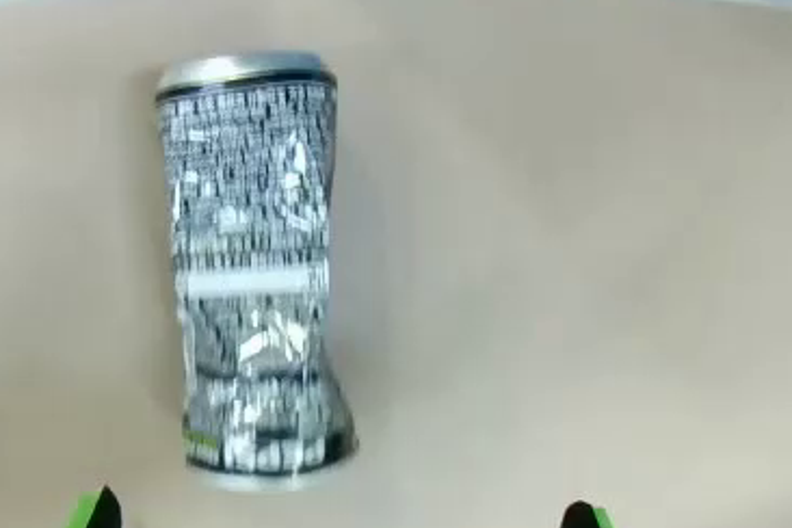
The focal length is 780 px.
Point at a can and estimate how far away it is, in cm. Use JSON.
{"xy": [249, 122], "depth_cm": 19.4}
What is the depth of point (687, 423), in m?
0.289
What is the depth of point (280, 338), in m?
0.206
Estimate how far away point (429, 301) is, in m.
0.259
